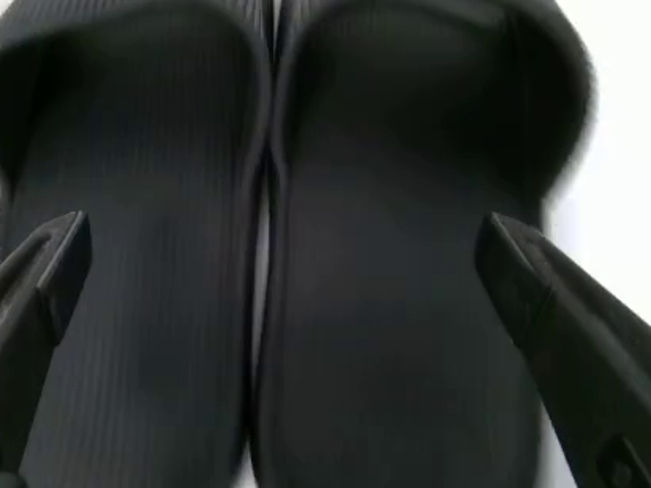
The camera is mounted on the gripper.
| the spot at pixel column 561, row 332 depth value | 0.101 m. |
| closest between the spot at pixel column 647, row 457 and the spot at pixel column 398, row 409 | The spot at pixel column 647, row 457. |
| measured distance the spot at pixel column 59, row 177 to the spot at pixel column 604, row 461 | 0.202 m. |
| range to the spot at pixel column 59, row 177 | 0.202 m. |
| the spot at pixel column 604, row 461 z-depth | 0.089 m. |
